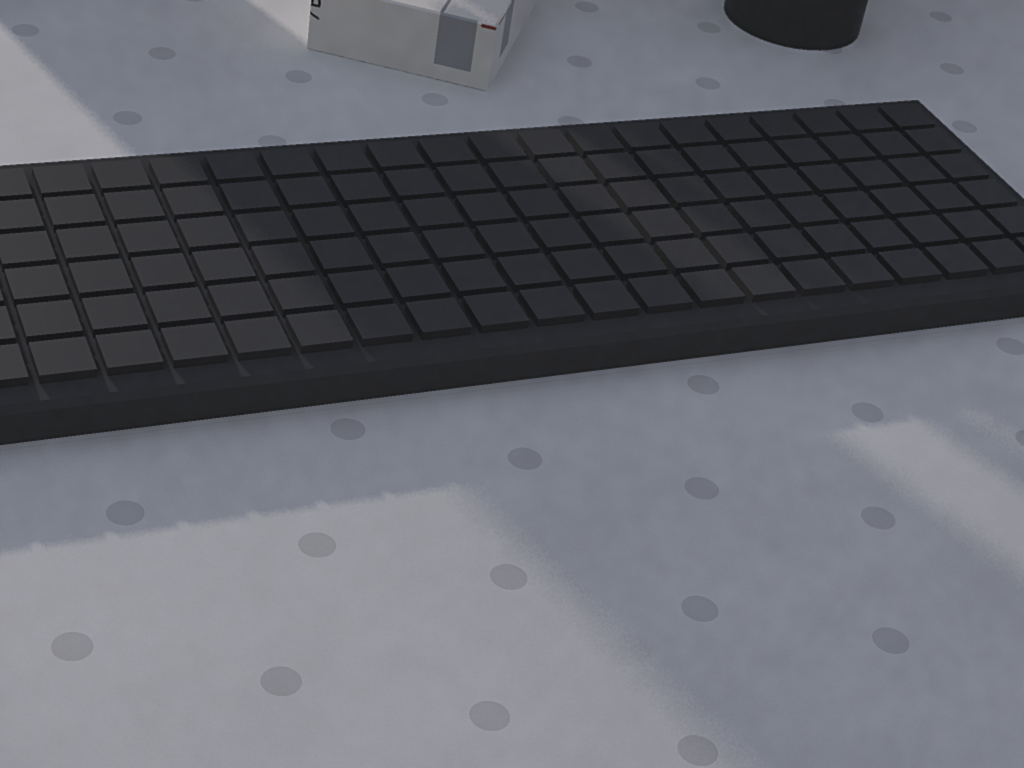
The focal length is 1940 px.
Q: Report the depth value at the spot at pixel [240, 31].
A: The spot at pixel [240, 31] appears at a camera distance of 0.760 meters.
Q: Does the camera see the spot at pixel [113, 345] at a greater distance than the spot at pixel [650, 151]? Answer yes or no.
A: no
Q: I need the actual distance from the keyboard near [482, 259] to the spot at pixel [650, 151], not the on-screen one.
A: The Euclidean distance from the keyboard near [482, 259] to the spot at pixel [650, 151] measures 0.104 meters.
